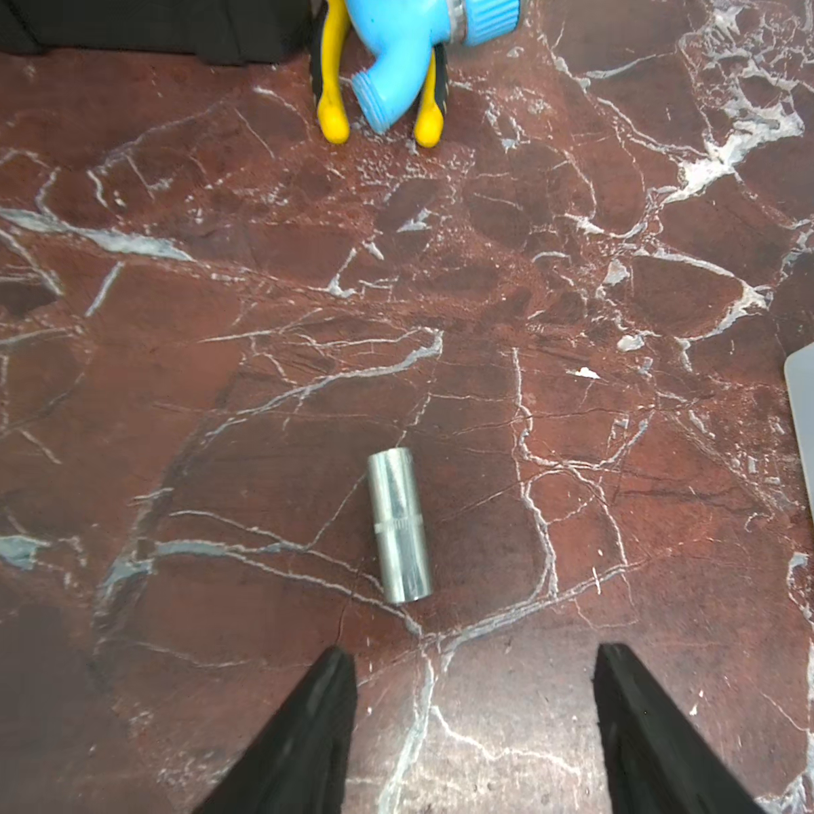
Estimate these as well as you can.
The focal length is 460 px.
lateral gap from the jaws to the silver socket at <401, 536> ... 2.4 centimeters to the left.
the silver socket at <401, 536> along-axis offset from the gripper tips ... 5.6 centimeters.
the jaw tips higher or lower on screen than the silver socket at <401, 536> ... Lower.
